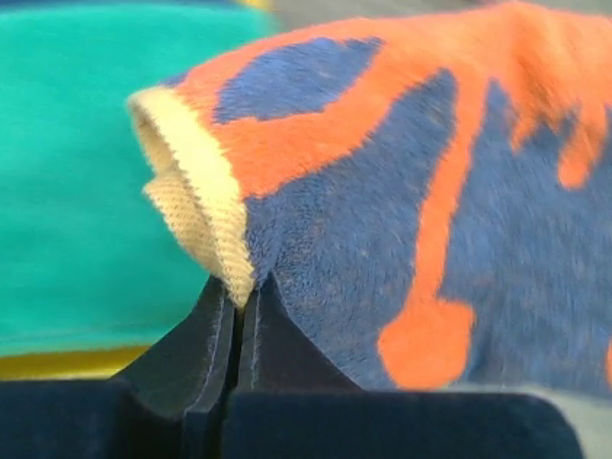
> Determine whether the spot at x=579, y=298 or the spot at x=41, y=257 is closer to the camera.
Checking the spot at x=579, y=298 against the spot at x=41, y=257, the one with less depth is the spot at x=579, y=298.
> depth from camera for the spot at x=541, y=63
The spot at x=541, y=63 lies at roughly 165 millimetres from the camera.
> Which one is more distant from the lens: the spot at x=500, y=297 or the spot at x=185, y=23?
Comparing how far the spot at x=500, y=297 and the spot at x=185, y=23 are from the camera, the farther is the spot at x=185, y=23.
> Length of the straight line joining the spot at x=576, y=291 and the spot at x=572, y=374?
The distance from the spot at x=576, y=291 to the spot at x=572, y=374 is 29 millimetres.
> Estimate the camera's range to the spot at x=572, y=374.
Along the camera's viewing axis, the spot at x=572, y=374 is 194 millimetres out.
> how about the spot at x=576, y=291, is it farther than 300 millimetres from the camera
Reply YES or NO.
NO
